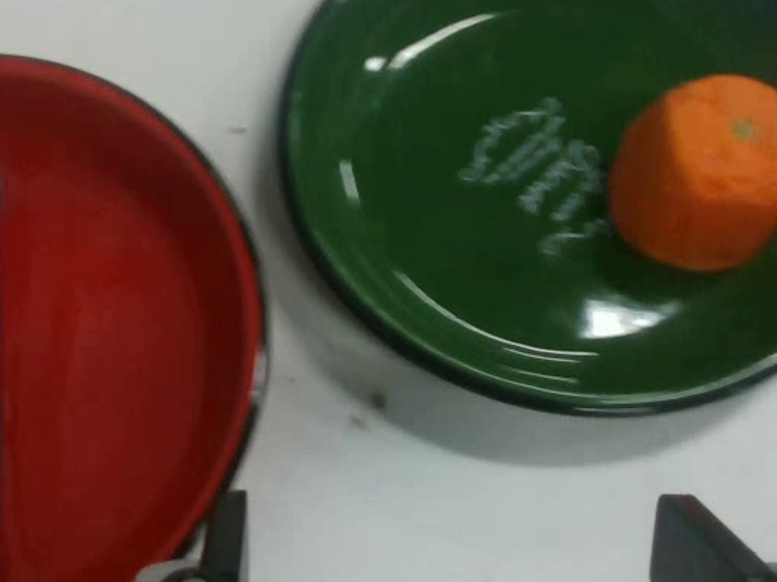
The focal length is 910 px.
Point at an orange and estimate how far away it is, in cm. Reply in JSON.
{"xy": [693, 173], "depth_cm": 31.5}
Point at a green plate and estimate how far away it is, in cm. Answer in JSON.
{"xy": [445, 263], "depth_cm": 34.9}
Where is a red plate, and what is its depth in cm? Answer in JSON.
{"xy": [144, 339], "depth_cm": 34.7}
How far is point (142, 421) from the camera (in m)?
0.335
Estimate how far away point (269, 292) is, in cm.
35.4
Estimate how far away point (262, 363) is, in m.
0.312
